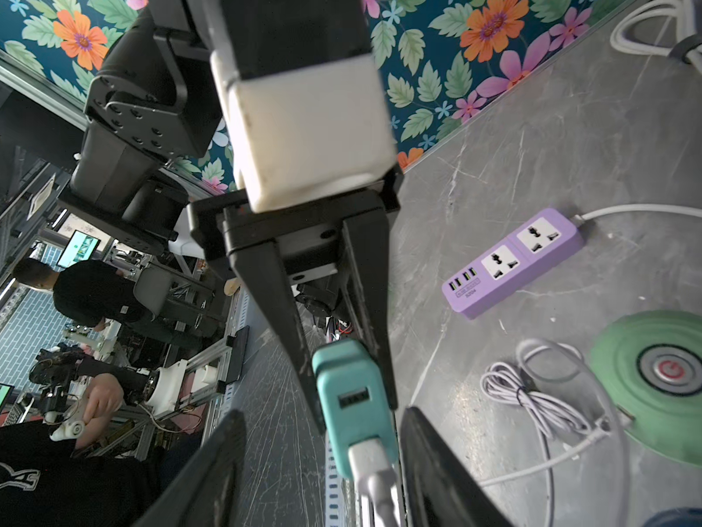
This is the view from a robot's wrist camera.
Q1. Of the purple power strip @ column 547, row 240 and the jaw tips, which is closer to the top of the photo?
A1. The purple power strip @ column 547, row 240 is closer to the top edge than the jaw tips.

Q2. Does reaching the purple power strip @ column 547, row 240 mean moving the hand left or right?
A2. Right!

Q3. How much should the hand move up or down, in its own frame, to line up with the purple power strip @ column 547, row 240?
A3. Move the gripper 0.050 metres down.

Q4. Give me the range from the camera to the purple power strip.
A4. It's 0.342 metres away.

